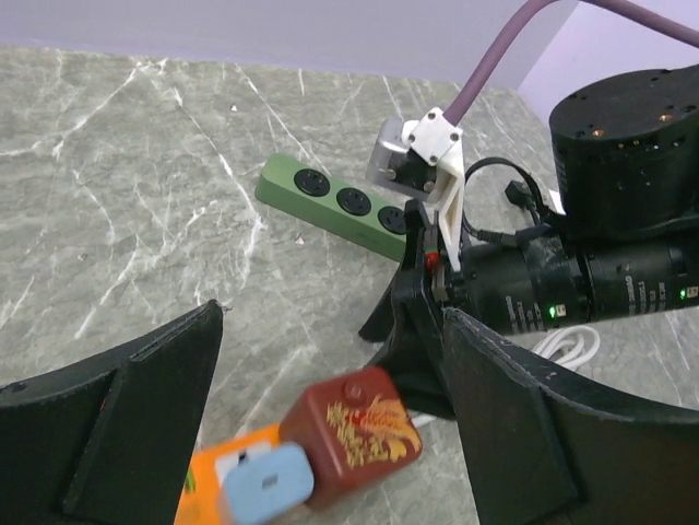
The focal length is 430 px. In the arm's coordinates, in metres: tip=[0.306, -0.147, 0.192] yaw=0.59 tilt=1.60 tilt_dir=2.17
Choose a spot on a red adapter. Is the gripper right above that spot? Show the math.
Red adapter: pixel (355, 431)
Going straight down, the gripper lands at: (251, 445)
Error right in the image ≈ 0.044 m
Error up in the image ≈ -0.004 m
Image right, in the arm's axes = (cos(yaw), sin(yaw)) = (cos(0.59), sin(0.59)) = (0.831, 0.556)
Image up, in the arm's axes = (-sin(yaw), cos(yaw)) = (-0.556, 0.831)
Move = error right * image right + error up * image up = 0.044 * (0.831, 0.556) + (-0.004) * (-0.556, 0.831) = (0.039, 0.021) m
Goal = tip + move = (0.306, -0.147) + (0.039, 0.021) = (0.345, -0.126) m
Length of the move = sqrt(0.039^2 + 0.021^2) = 0.044 m
Lined up (within 0.02 m)? 0.044 >= 0.02, so no
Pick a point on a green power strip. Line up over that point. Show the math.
Green power strip: pixel (328, 198)
Going straight down, the gripper lands at: (251, 445)
Error right in the image ≈ 0.035 m
Error up in the image ≈ 0.236 m
Image right, in the arm's axes = (cos(yaw), sin(yaw)) = (cos(0.59), sin(0.59)) = (0.831, 0.556)
Image up, in the arm's axes = (-sin(yaw), cos(yaw)) = (-0.556, 0.831)
Move = error right * image right + error up * image up = 0.035 * (0.831, 0.556) + 0.236 * (-0.556, 0.831) = (-0.102, 0.216) m
Goal = tip + move = (0.306, -0.147) + (-0.102, 0.216) = (0.204, 0.069) m
Length of the move = sqrt((-0.102)^2 + 0.216^2) = 0.239 m
Already lined up (within 0.02 m)? 0.239 >= 0.02, so no
